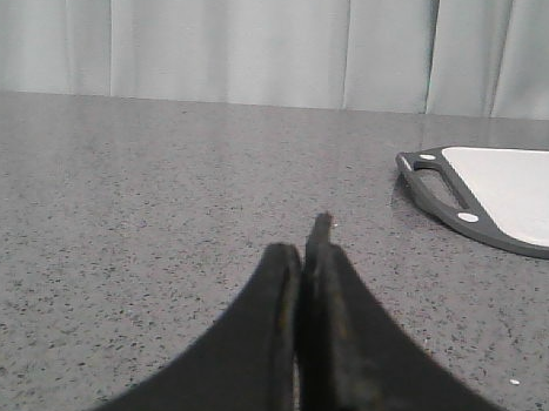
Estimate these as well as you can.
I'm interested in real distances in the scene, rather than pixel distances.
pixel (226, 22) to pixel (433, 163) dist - 34.8 cm.
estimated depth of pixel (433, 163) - 55.4 cm.
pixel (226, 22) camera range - 73.9 cm.
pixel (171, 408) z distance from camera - 6.4 cm.
